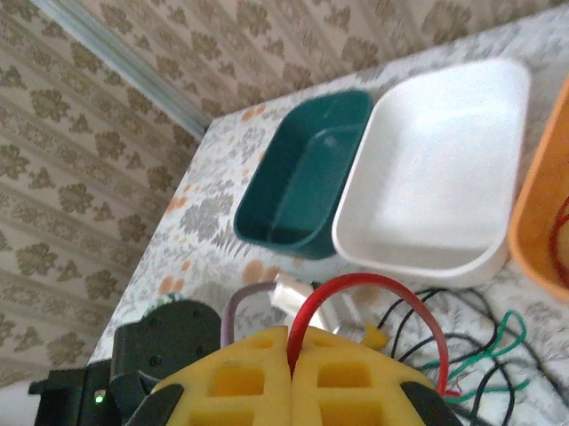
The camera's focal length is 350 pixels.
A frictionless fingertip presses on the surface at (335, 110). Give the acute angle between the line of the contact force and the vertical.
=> approximately 80 degrees
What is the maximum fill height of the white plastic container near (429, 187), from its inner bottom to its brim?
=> approximately 6 cm
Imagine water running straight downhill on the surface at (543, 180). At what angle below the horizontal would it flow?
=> approximately 83 degrees
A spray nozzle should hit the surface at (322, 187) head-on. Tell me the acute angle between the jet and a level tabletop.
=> approximately 89 degrees
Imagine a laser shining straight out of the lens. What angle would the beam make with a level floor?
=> approximately 39 degrees
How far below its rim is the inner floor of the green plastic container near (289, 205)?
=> approximately 6 cm
